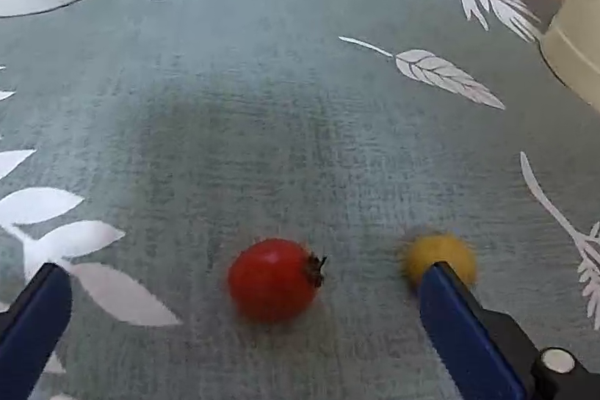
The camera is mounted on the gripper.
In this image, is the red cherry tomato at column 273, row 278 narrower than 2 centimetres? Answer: no
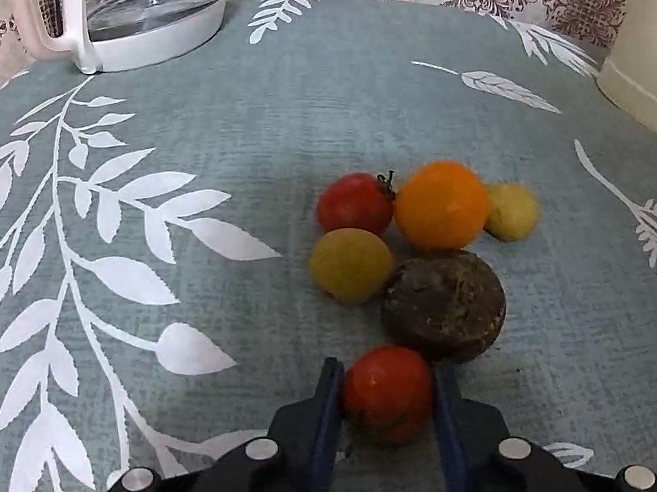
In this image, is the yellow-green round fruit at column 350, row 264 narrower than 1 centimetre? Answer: no
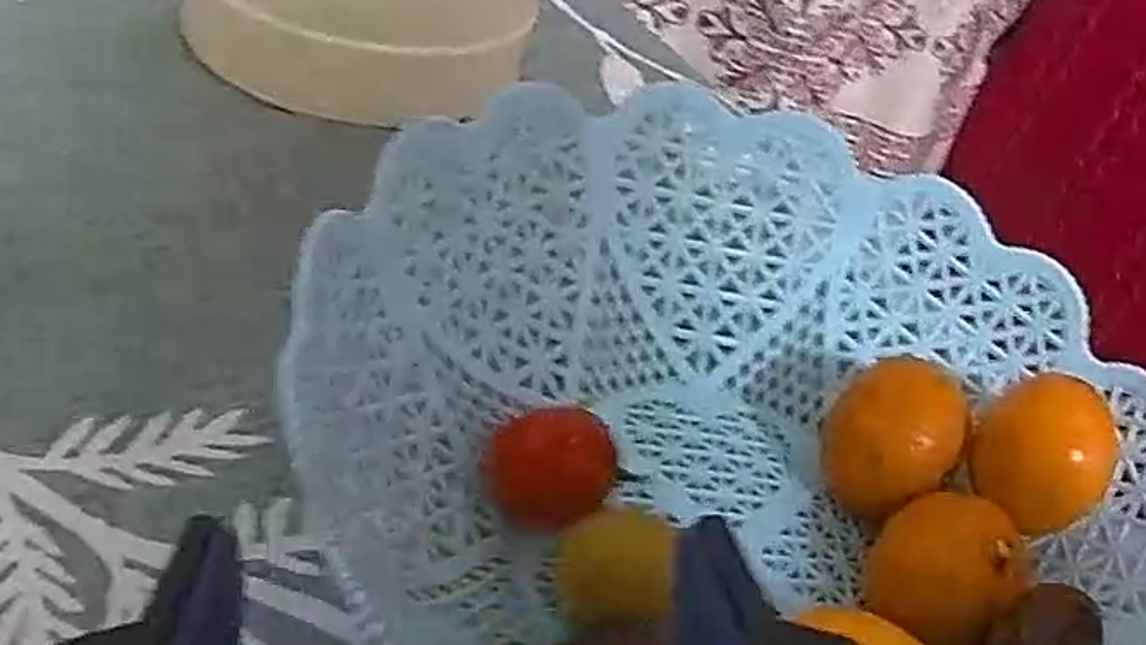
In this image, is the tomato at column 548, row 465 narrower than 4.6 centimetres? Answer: yes
